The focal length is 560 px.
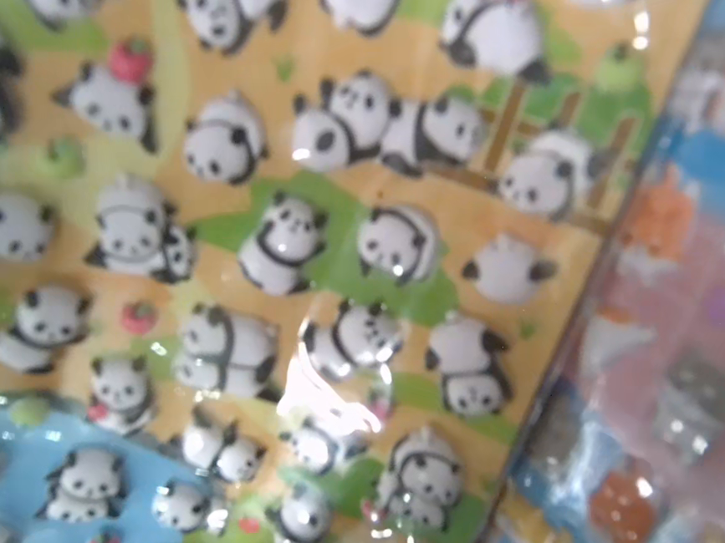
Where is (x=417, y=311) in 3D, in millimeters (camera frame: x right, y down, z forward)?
(7, 5, 75)

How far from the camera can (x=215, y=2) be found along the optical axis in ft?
0.205

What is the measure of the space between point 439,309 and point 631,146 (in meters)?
0.029

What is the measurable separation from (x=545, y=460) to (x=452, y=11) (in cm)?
5.5

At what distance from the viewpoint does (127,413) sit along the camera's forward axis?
0.079 meters

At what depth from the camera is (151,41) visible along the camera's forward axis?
0.063m

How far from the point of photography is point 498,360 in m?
0.076

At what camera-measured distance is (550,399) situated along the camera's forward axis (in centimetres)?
7.7

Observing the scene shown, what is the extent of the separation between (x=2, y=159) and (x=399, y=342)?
0.053 meters

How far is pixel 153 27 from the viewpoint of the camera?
0.207 ft

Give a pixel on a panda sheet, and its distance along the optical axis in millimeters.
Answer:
[161, 189], 69 millimeters

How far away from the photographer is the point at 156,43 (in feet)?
0.209

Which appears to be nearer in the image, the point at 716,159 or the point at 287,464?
the point at 716,159

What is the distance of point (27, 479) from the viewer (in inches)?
3.16

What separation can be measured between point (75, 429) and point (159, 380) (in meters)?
0.014

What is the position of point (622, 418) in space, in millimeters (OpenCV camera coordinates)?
(32, 17, 71)
